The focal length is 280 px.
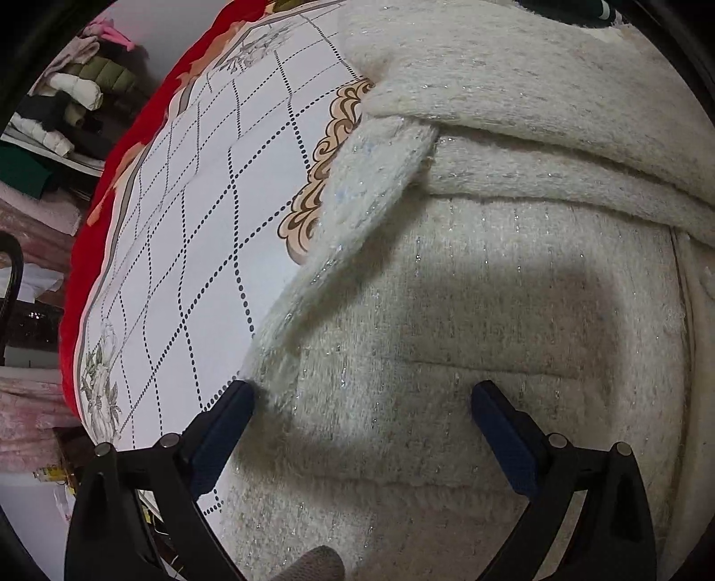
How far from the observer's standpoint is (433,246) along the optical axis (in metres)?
0.115

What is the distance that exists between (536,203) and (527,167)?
17 millimetres

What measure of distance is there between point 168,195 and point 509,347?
0.293 metres

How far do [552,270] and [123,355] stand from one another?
1.077ft

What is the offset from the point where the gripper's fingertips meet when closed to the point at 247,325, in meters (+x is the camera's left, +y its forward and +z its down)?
(0.059, 0.012, -0.024)

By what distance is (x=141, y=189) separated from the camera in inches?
9.35

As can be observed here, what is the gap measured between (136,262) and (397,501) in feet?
0.939

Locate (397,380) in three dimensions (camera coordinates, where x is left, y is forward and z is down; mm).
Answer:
(-17, 109, 31)

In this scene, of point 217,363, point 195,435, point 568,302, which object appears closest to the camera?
point 195,435

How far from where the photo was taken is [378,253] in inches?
4.76

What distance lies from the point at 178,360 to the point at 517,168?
0.229 m

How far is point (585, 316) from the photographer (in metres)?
0.088

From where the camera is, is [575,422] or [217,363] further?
[217,363]

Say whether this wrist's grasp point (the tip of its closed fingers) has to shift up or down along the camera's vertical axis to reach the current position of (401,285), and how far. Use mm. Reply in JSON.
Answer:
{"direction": "up", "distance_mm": 43}

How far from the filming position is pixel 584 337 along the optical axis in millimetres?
86

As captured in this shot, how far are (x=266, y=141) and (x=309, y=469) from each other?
208 millimetres

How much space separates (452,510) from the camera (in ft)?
0.285

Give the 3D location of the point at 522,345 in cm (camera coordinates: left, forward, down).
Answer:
(-6.8, 9.7, 1.6)

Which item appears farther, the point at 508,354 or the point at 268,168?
the point at 268,168

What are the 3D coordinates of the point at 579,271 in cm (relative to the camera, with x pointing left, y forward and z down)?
(-9.9, 9.1, -1.5)

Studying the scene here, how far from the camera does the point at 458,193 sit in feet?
0.380

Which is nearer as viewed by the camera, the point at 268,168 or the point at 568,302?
the point at 568,302

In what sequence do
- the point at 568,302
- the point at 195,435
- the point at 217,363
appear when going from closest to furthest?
the point at 195,435, the point at 568,302, the point at 217,363

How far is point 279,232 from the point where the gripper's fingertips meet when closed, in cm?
8.7

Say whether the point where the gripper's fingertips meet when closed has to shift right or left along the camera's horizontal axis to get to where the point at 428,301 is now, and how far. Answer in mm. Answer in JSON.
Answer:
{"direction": "right", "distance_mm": 31}

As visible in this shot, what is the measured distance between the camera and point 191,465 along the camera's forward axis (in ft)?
0.188

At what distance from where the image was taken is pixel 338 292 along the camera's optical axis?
0.121m
